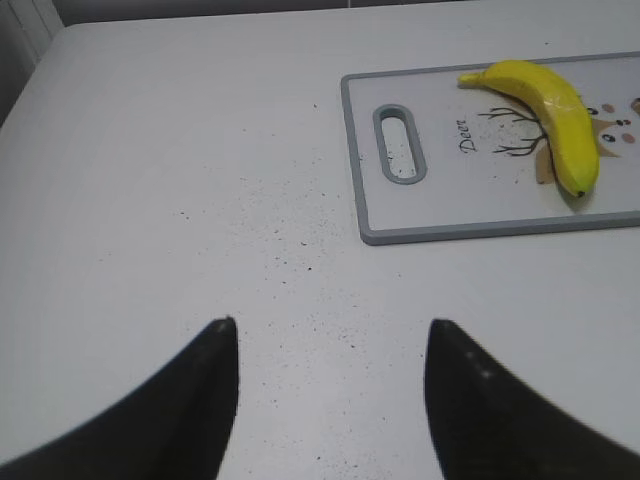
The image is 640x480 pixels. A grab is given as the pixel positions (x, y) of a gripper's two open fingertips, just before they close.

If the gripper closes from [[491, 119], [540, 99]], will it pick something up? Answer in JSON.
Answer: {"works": false, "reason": "finger_hits_object"}

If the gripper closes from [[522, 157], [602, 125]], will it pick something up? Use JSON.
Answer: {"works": true}

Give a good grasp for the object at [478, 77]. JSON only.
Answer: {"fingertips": [[516, 136], [592, 111]]}

